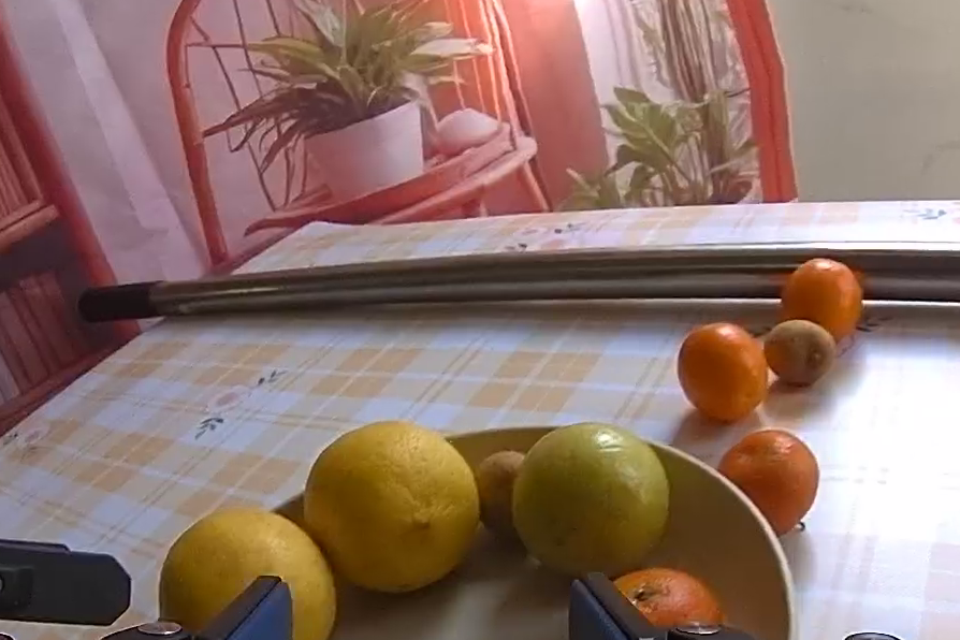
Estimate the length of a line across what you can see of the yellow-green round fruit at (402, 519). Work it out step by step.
Physical size ≈ 5.4 cm
Opposite edges: (347, 434), (440, 578)
Size in pixels = sqrt((440 - 347)^2 + (578 - 434)^2) = 171 px
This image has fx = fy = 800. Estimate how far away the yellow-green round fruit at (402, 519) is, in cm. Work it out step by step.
Depth = focal length * physical size / size in pixels = 800 * 5.4 / 171 = 25.3 cm
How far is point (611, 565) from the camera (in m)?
0.225
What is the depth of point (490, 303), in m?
0.458
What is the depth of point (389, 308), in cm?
49.7
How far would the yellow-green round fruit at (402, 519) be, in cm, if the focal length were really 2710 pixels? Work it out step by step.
Depth = focal length * physical size / size in pixels = 2710 * 5.4 / 171 = 85.6 cm
